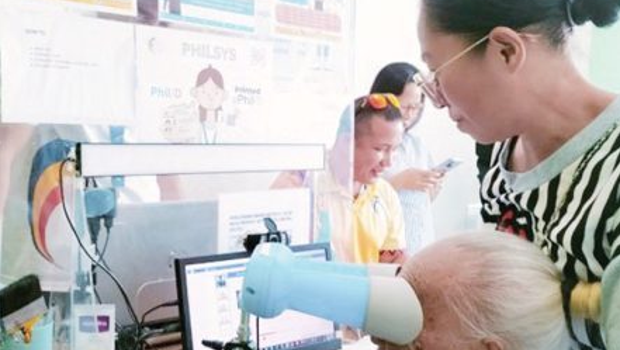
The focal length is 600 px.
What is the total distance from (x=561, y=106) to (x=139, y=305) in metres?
1.13

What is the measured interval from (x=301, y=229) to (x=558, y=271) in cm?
107

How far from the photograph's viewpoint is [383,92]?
2.60m

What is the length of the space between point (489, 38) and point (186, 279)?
2.80ft

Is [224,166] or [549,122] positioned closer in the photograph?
[549,122]

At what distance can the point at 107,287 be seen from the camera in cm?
149

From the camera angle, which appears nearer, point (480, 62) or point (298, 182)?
point (480, 62)

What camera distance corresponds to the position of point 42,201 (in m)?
1.36

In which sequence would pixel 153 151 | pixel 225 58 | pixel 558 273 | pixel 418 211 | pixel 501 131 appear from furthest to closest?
pixel 418 211, pixel 225 58, pixel 153 151, pixel 501 131, pixel 558 273

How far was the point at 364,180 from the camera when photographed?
2.21 m

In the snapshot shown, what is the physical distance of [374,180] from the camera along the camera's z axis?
225cm

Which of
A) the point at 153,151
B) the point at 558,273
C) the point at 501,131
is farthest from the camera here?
the point at 153,151

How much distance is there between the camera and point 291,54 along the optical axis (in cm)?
191

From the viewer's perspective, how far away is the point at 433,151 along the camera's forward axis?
3066mm

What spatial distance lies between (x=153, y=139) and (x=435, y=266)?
0.94 metres

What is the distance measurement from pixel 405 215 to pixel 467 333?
1738 millimetres

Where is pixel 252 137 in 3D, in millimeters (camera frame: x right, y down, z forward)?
(-176, -114, 1823)

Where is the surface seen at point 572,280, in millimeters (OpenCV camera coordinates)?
(399, 161, 922)

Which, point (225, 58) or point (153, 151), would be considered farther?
point (225, 58)

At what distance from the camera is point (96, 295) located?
143 cm

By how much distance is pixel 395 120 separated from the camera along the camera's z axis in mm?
2265

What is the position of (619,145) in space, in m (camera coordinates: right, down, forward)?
(0.47, -0.04, 0.93)

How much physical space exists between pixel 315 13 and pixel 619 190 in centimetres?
127
